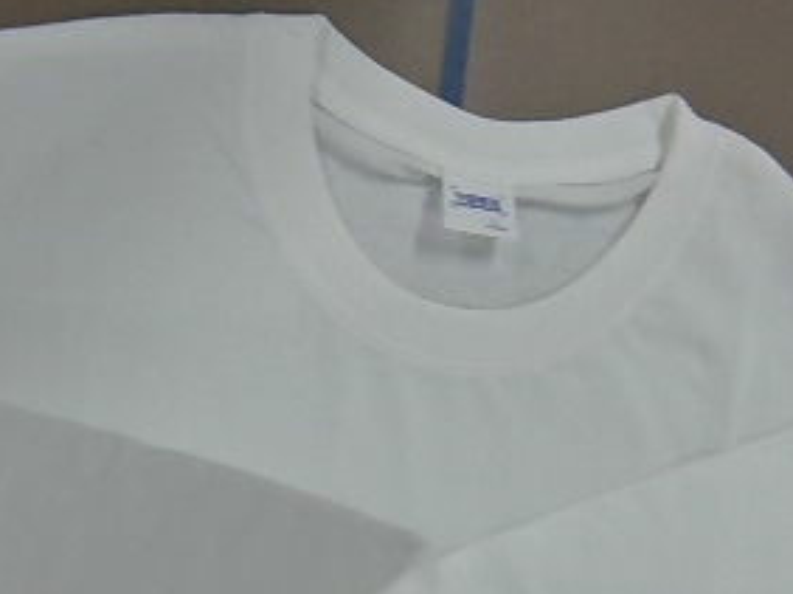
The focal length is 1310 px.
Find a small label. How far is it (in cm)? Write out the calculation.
Location: (479, 212)
Edge pixels: (442, 202), (512, 214)
Size in the image = sqrt((512 - 442)^2 + (214 - 202)^2) = 71 px
Real size: about 2.8 cm
Distance = focal length * real size / size in the image = 1310 * 2.8 / 71 = 51.7 cm
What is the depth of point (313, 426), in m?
0.47
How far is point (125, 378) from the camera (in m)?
0.45
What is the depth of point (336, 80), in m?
0.48
